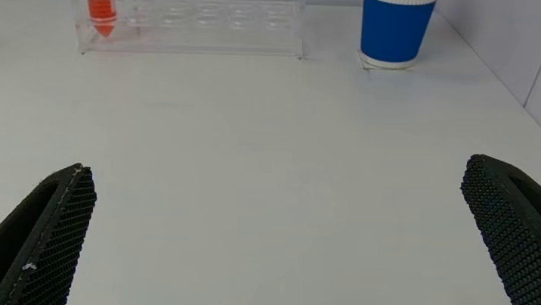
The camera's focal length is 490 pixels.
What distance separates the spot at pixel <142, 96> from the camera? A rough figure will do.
~44 cm
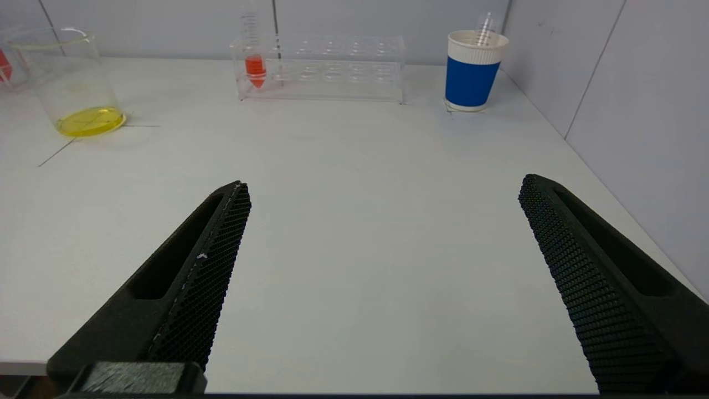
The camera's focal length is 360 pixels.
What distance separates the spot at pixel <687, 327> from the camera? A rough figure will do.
~7 cm
